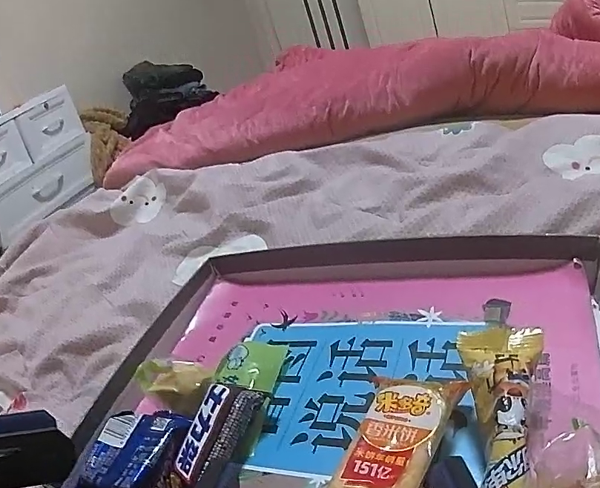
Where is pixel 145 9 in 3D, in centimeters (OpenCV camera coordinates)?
(-89.3, -140.4, 229.3)

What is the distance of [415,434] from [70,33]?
92.79 inches

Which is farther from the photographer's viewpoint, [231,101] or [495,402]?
[231,101]

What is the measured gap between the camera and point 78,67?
192.8 cm

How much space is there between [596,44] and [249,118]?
23.10 inches

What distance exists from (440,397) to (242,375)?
0.394ft

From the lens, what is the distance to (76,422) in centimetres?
27.9

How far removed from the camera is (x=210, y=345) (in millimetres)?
316

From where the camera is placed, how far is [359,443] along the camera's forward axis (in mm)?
177

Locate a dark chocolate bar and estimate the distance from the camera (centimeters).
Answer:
(218, 431), 21.1 centimeters

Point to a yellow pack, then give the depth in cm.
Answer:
(507, 417), 14.8 cm

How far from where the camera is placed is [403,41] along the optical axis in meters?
2.400

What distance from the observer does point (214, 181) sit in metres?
0.553

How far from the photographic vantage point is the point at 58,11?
178.3 cm

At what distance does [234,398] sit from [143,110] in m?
1.990

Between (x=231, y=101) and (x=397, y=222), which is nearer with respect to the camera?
(x=397, y=222)

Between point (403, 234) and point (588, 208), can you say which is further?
point (403, 234)

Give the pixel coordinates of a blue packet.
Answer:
(134, 456)

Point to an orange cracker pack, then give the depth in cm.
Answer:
[389, 467], 16.2 cm

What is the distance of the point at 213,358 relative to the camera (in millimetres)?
303

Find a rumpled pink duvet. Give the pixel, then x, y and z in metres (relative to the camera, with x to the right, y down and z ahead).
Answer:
(566,61), at (0.384, -0.303, 0.568)

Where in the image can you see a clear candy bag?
(586, 484)

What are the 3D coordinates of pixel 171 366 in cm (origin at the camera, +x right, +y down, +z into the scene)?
(-8.0, 7.2, 26.6)
